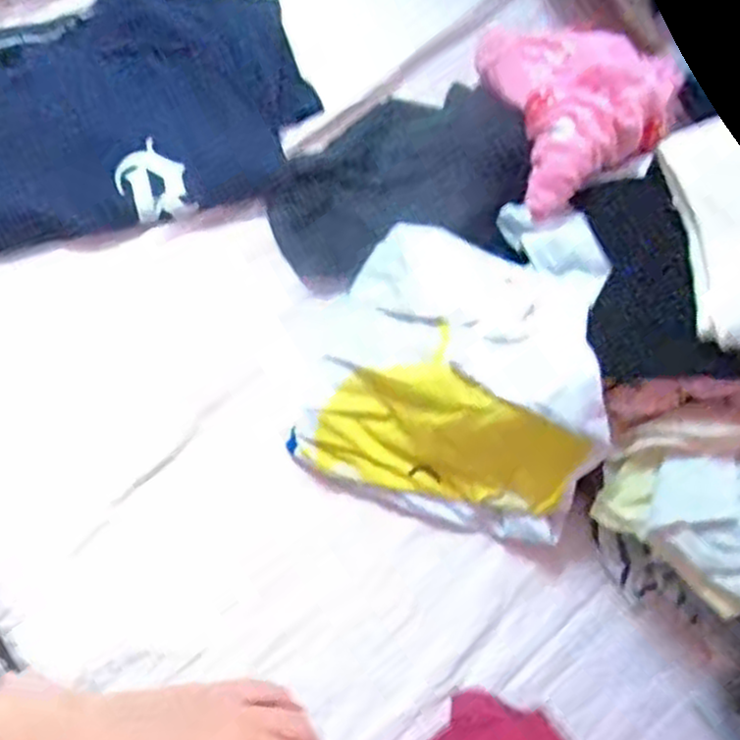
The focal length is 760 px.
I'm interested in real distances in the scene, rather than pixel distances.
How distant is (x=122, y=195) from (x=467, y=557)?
37.6cm

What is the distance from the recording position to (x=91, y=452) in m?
0.544

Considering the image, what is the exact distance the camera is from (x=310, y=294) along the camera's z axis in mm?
594

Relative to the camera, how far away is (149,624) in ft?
1.655

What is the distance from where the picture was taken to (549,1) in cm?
69.9

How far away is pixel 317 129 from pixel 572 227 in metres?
0.230

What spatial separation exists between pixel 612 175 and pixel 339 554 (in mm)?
346

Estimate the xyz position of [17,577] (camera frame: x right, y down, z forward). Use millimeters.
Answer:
(-236, 139, 508)

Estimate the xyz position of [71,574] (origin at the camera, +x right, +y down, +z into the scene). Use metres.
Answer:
(-0.202, 0.138, 0.513)

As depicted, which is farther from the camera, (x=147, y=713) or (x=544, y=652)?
(x=544, y=652)

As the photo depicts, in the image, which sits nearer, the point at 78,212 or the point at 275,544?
the point at 275,544

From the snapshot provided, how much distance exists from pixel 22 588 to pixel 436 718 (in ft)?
0.944

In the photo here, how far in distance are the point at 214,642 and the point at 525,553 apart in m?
0.222

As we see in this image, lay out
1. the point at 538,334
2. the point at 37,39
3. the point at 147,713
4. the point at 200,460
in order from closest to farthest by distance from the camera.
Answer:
the point at 147,713 < the point at 538,334 < the point at 200,460 < the point at 37,39

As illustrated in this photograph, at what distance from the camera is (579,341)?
0.480m

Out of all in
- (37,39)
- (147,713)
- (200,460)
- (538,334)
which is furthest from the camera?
(37,39)

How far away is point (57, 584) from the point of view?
509 mm

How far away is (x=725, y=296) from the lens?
43.7 centimetres

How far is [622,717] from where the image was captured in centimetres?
51.1

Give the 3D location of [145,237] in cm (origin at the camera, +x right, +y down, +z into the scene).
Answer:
(-17.4, -10.3, 58.8)

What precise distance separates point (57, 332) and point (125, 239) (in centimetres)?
8.7

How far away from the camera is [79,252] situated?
1.914ft

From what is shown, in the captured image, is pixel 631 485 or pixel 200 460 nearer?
pixel 631 485
